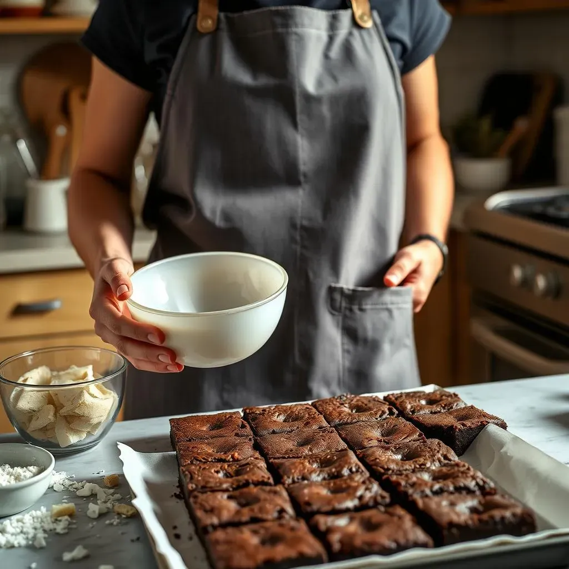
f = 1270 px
The z-distance from the camera to the wooden spoon @ (513, 137) is 3.17 m.
As the crow flies, the white utensil crock @ (46, 206) to the wooden spoon @ (513, 137) is 1.17 m.
Seen from the camera, the white ceramic bowl @ (210, 304) lies at a depth of 1.77 m.
The camera sees the white utensil crock @ (46, 206) at a depth of 2.87 m.
Of pixel (440, 374) and pixel (268, 155), the lower depth value goes to pixel (268, 155).
